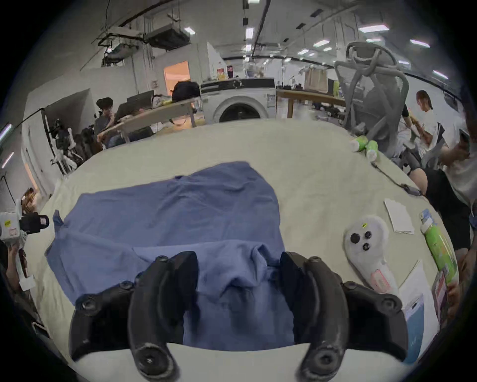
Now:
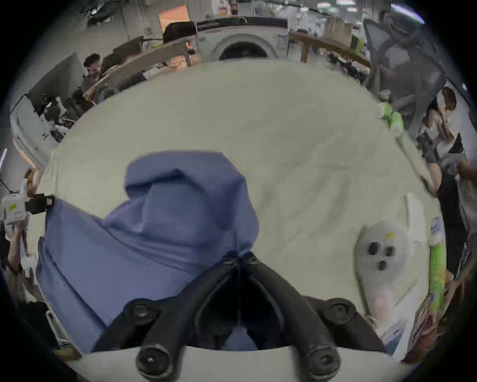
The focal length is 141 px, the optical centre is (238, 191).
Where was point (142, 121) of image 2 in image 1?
[165, 171]
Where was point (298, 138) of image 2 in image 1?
[289, 180]
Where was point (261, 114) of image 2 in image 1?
[261, 166]
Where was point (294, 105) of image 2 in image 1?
[284, 157]
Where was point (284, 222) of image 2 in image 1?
[286, 233]
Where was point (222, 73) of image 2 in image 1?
[225, 133]
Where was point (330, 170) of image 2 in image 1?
[314, 197]
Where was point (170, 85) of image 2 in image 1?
[182, 142]
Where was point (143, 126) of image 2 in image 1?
[168, 175]
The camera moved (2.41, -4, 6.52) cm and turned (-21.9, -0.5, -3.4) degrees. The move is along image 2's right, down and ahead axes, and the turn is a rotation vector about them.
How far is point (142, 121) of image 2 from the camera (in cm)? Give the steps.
In image 1: (165, 171)
Lens distortion: too large to triangulate
Depth by eye ≈ 23.9 cm
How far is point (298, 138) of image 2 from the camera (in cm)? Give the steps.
In image 1: (289, 180)
Lens distortion: too large to triangulate
Depth by eye ≈ 17.9 cm
